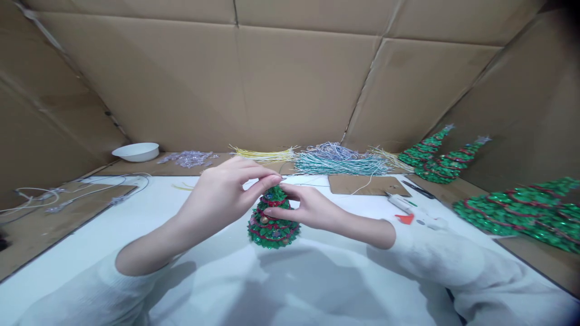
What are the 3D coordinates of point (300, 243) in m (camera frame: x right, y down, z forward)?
(0.023, 0.199, 0.266)

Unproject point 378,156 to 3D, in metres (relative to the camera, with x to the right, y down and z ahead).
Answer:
(0.347, -0.037, 0.547)

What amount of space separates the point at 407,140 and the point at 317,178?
47.7cm

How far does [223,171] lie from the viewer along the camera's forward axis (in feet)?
0.437

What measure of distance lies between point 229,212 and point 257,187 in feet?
0.135

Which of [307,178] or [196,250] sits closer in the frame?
[196,250]

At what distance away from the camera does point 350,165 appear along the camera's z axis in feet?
1.539

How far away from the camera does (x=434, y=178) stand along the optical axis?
1.453ft

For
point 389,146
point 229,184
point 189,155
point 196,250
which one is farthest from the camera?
point 389,146

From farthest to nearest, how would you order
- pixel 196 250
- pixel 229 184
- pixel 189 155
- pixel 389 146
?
pixel 389 146 → pixel 189 155 → pixel 196 250 → pixel 229 184

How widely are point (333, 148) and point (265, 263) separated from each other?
459mm

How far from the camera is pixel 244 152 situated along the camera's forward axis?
0.535m

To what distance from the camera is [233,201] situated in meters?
0.130

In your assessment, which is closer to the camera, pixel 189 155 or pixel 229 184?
pixel 229 184

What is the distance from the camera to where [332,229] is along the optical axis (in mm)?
171

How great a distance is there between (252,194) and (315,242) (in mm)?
215

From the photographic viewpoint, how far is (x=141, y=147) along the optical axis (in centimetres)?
49.1

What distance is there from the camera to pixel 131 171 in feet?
1.440

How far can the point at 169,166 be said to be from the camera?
0.458m

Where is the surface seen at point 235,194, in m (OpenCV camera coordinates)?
(-0.049, 0.037, 0.132)

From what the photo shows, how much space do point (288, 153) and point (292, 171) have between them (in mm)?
121

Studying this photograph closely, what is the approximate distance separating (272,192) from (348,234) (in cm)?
11.5

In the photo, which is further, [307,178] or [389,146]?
[389,146]
